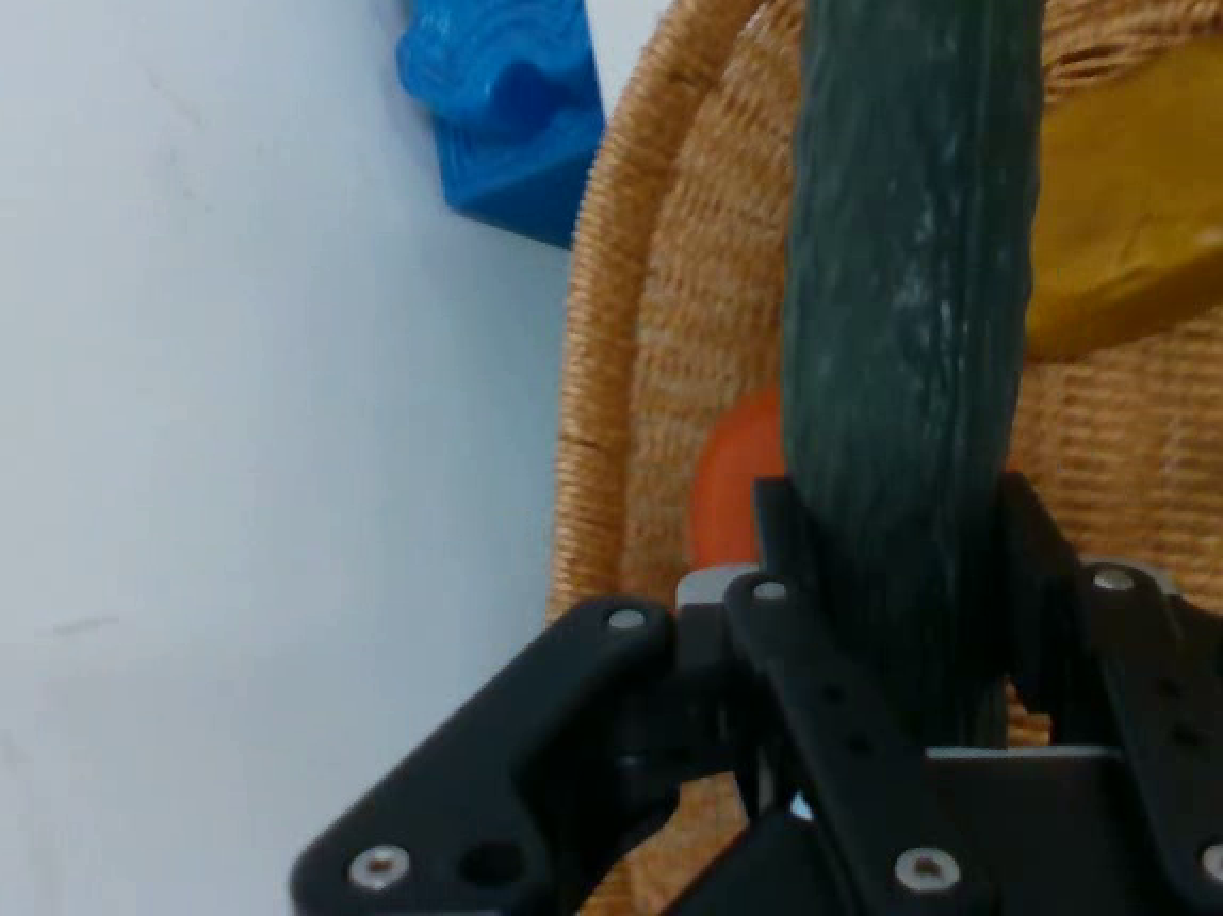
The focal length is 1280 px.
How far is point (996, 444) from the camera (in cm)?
17.9
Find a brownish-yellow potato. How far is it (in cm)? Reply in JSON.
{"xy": [1196, 171], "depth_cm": 26.3}
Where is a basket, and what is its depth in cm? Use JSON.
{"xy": [1172, 448], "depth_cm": 31.4}
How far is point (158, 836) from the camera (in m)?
0.44
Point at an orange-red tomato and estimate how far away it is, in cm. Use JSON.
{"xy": [740, 452], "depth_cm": 30.1}
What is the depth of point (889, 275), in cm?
17.1
